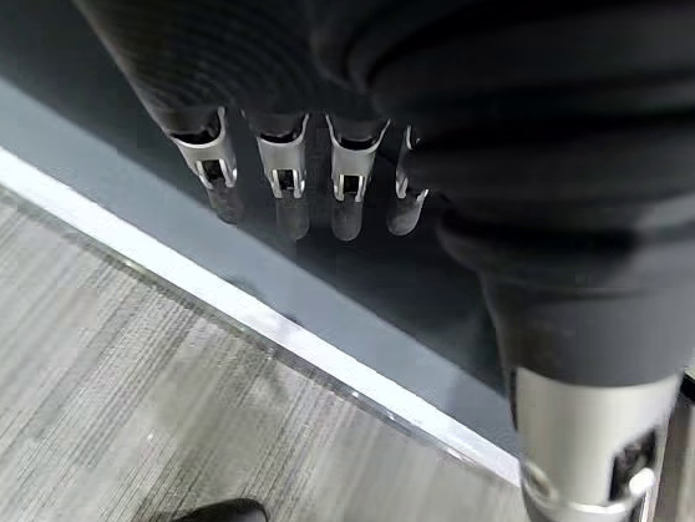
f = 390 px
Seen from the camera, which is farther off, the point at column 302, row 520 or the point at column 5, row 422? Reply in plain English. Answer: Farther: the point at column 302, row 520
Which one is deeper in the image, the point at column 412, row 363 or the point at column 117, row 237? Reply in plain English. Answer: The farther one is the point at column 412, row 363.
depth from camera for the point at column 136, row 383
Report lengths in m. Reply in plain English. Answer: About 0.469 metres from the camera.
What is the Euclidean distance between the point at column 5, row 422 and the point at column 412, row 363? Report lengths in m. Reply in plain English. Answer: Looks like 0.459 metres.
What's the camera depth reading for the point at column 120, row 369? Report lengths in m. Reply in plain English. Answer: The depth is 0.467 metres.
What's the distance to the point at column 60, row 262 from the camera position? Report lengths in m. Reply in plain English. Answer: It's roughly 0.474 metres from the lens.
